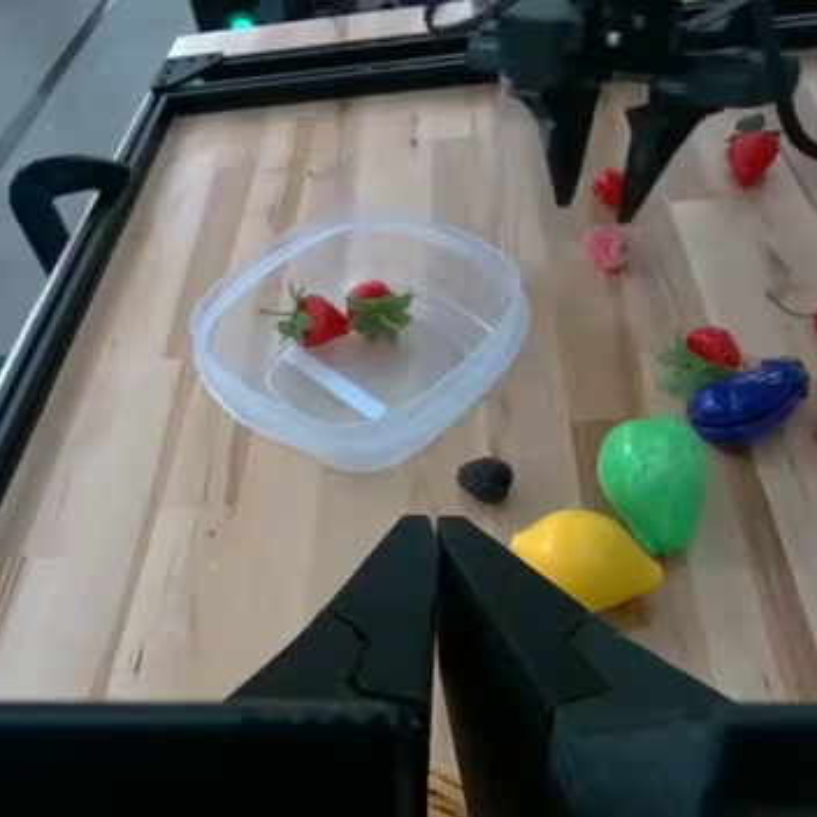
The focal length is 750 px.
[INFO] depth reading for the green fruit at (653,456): 0.331 metres.
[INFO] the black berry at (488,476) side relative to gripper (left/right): Right.
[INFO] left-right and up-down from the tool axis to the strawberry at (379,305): 0.010 metres to the left and 0.035 metres down.
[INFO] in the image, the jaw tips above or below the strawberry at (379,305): Below.
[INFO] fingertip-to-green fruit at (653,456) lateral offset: 0.111 metres to the right.
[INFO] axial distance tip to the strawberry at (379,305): 0.376 metres.
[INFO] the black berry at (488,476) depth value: 0.381 metres.
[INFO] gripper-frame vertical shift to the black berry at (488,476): 0.099 metres down.
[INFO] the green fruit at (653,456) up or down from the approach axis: Down.
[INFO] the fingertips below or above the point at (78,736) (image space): Above.
